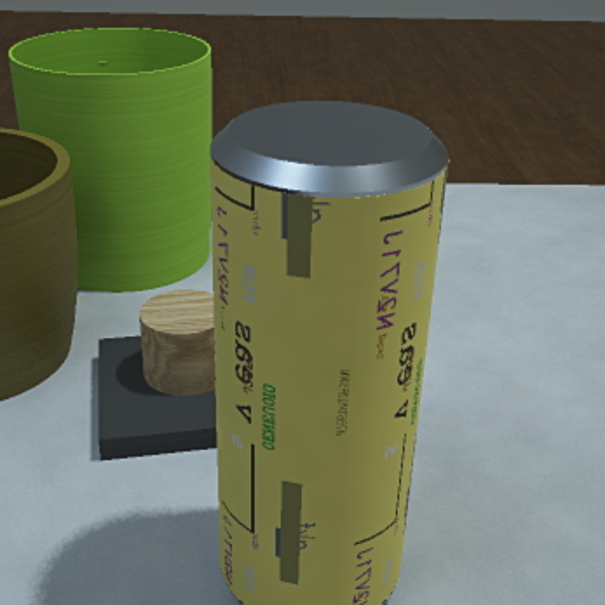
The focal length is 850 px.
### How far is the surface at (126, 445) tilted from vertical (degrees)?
2

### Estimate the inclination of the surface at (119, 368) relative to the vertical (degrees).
90

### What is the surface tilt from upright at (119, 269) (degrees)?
3

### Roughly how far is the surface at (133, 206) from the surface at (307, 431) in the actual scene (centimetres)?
20.5

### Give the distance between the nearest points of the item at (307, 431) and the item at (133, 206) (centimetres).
15.2

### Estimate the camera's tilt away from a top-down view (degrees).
60

